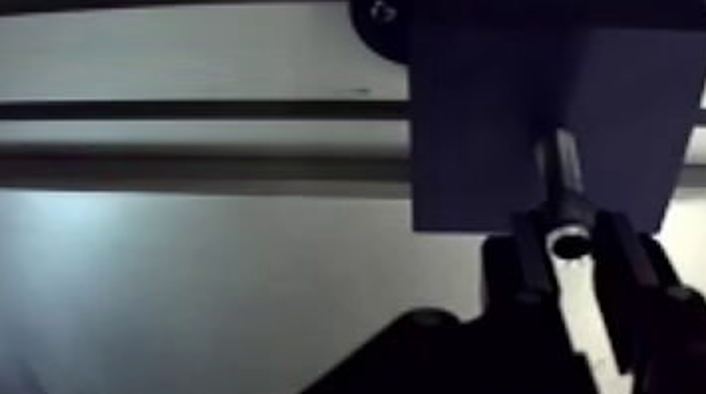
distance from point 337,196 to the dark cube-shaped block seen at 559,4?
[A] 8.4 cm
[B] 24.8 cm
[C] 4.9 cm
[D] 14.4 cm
[D] 14.4 cm
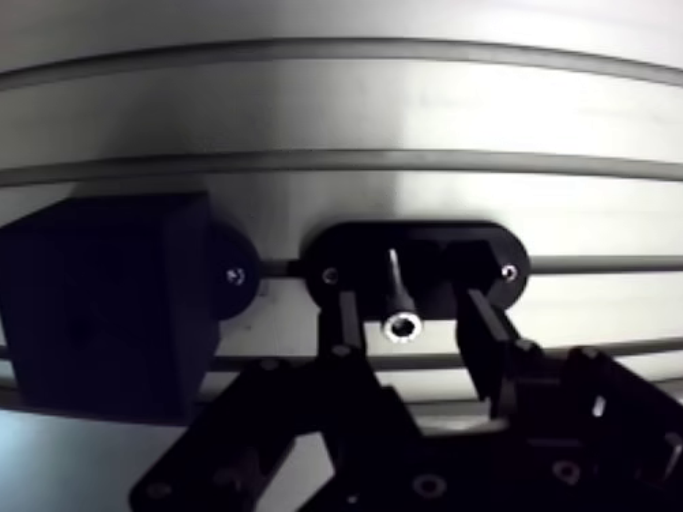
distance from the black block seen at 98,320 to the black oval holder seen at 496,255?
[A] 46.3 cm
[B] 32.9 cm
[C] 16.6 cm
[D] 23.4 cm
[C] 16.6 cm
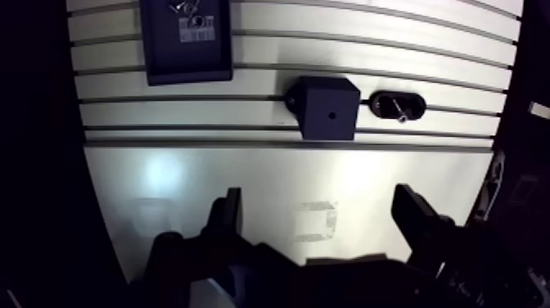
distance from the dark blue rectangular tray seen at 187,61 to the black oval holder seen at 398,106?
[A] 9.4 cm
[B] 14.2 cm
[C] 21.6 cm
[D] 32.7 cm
[D] 32.7 cm
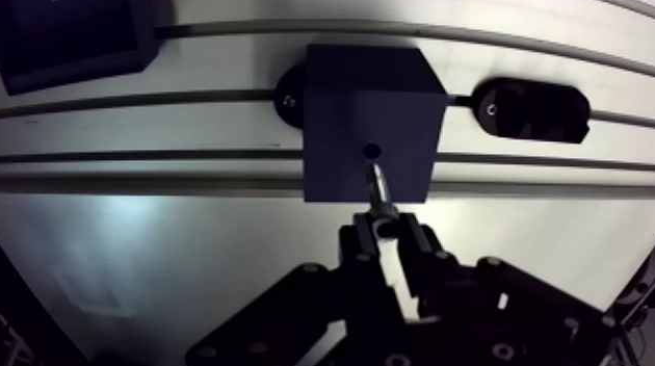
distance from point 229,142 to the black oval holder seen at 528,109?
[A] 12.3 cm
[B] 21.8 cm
[B] 21.8 cm
